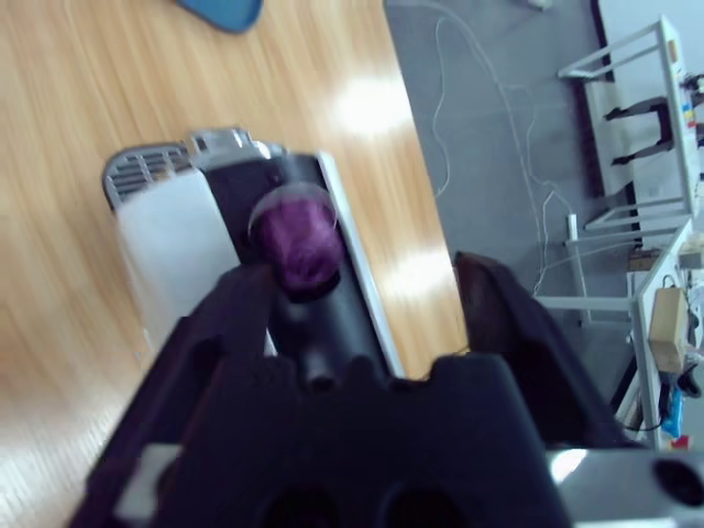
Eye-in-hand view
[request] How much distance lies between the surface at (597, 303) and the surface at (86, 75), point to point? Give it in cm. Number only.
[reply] 157.6
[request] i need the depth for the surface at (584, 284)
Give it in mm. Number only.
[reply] 2709
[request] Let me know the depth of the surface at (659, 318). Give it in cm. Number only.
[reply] 110.3
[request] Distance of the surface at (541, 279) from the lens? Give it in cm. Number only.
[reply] 235.8
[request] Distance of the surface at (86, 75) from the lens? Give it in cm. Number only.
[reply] 26.2
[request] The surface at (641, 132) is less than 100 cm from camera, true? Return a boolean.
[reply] False
